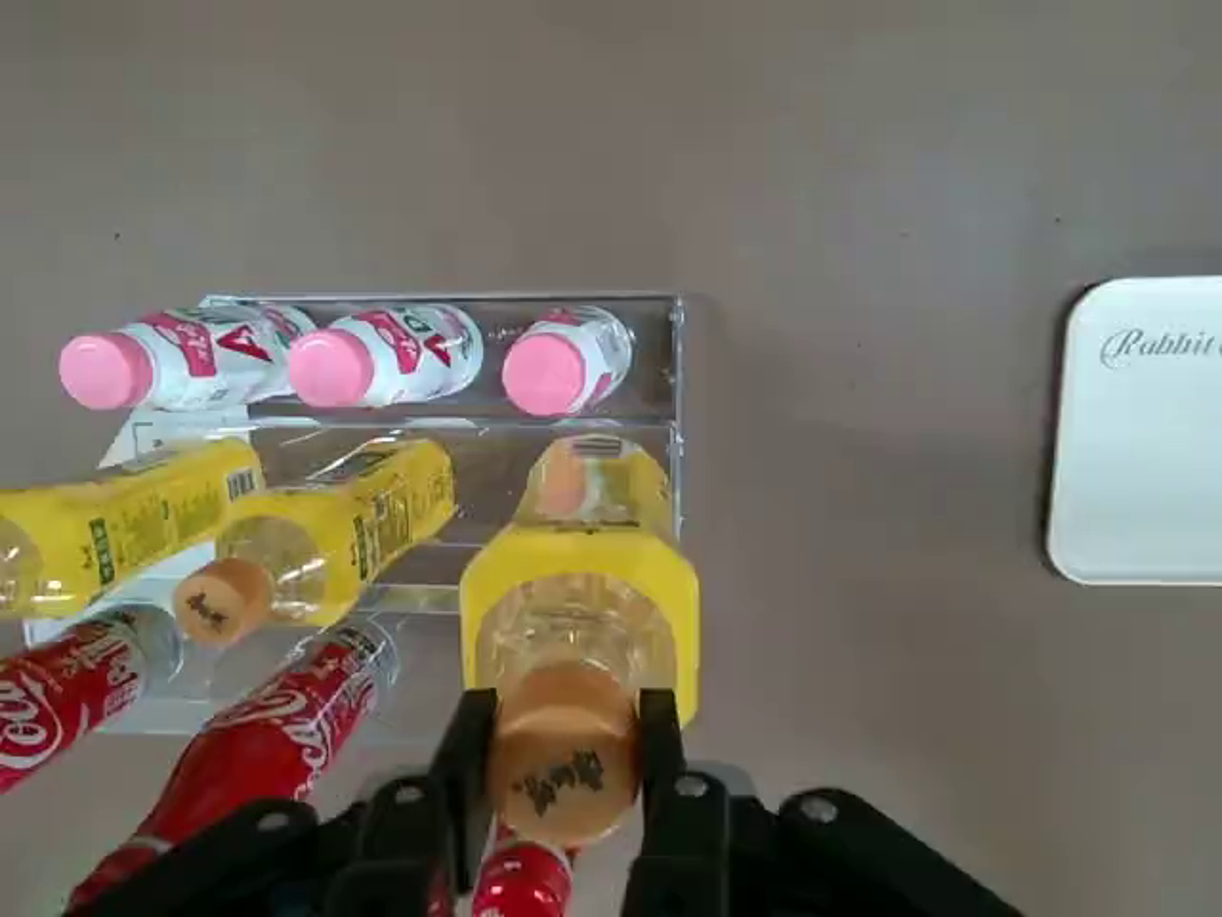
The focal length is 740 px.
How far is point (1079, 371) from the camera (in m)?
0.524
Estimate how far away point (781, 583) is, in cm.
57.7
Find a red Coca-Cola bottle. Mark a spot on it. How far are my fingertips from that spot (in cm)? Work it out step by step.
Where the fingertips would meet: at (572, 720), depth ≈ 15.6 cm
Red Coca-Cola bottle: at (65, 686), depth ≈ 39.0 cm
Forward = object depth − fingertip depth = 39.0 − 15.6 = 23.4 cm
Right of the fingertips ≈ -28.3 cm
Down from the fingertips ≈ 6.5 cm
Distance = √(forward² + right² + down²) = √(23.4² + (-28.3)² + 6.5²) = 37.3 cm
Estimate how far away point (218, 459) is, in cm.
46.4
